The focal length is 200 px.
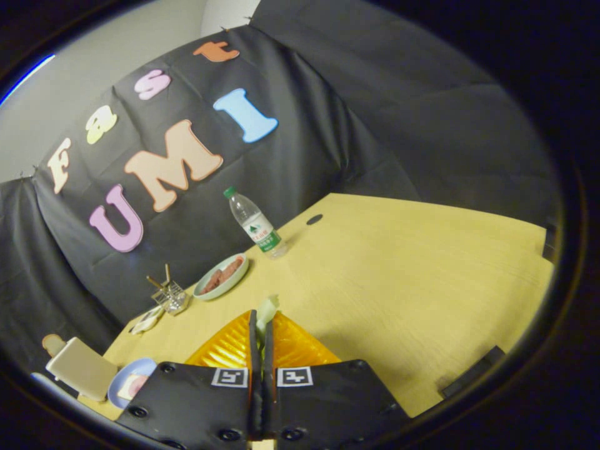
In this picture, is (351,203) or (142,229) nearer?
(351,203)

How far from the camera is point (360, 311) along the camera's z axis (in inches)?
8.77

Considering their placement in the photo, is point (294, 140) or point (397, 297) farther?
point (294, 140)

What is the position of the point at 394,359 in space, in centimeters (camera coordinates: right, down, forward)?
(9.5, 13.7, 13.3)

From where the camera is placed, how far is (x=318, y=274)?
14.00 inches

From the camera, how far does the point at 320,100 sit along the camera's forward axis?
28.91 inches

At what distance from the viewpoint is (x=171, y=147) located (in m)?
0.69

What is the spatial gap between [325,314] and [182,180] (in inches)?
31.15

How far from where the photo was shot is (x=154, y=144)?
669 mm

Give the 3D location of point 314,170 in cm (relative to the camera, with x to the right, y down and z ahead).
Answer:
(6.2, -25.3, 80.5)

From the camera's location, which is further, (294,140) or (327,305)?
(294,140)

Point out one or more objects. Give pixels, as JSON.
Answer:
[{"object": "leafy greens", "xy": [268, 310]}, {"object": "beige boxy appliance", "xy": [80, 369]}, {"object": "orange ribbed tray", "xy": [235, 350]}, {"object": "upright water bottle", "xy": [256, 223]}, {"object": "small wire rack", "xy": [170, 295]}, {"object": "small blue plate", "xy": [130, 382]}]

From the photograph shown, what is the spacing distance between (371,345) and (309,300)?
0.15 meters

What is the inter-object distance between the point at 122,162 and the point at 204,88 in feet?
1.83

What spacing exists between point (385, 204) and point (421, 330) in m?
0.38

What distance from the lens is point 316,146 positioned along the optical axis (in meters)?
0.79

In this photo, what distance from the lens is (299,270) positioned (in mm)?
407

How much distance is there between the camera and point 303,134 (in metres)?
0.76
